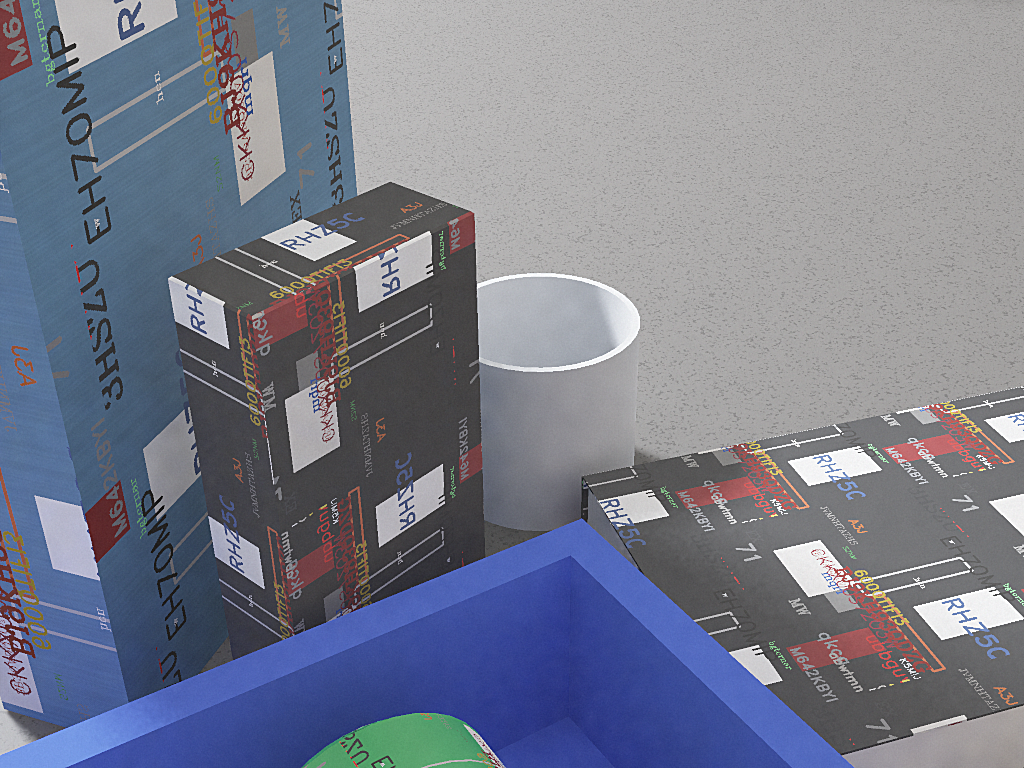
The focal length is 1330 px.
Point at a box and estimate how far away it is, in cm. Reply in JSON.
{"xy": [336, 409], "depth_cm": 38.8}
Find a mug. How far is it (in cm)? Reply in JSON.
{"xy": [553, 405], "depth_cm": 52.1}
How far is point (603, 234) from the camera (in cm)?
79.3
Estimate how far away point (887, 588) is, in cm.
46.8
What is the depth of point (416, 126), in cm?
94.6
